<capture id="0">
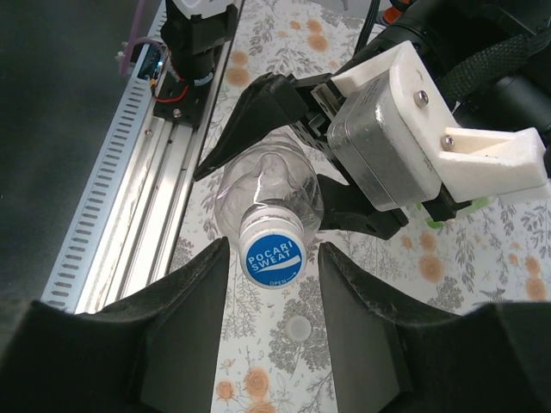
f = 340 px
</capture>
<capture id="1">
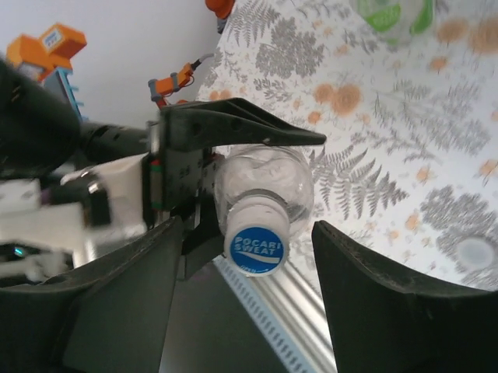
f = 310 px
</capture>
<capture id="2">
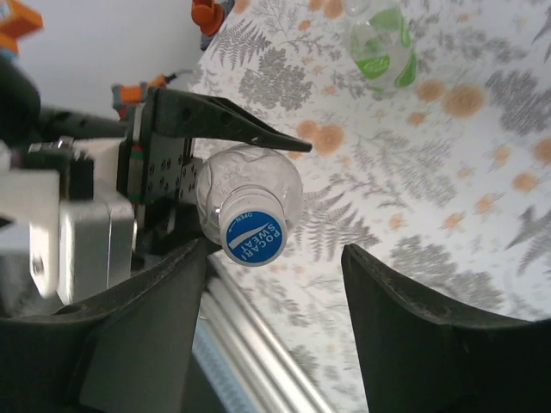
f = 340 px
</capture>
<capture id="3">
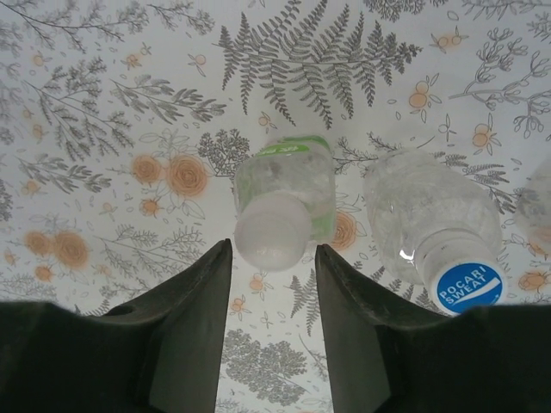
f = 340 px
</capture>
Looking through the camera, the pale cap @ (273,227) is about 14.4 centimeters away.
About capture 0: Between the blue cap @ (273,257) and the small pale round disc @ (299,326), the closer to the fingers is the blue cap.
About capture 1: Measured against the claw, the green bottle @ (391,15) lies right.
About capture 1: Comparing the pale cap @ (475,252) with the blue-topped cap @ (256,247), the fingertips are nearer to the blue-topped cap.
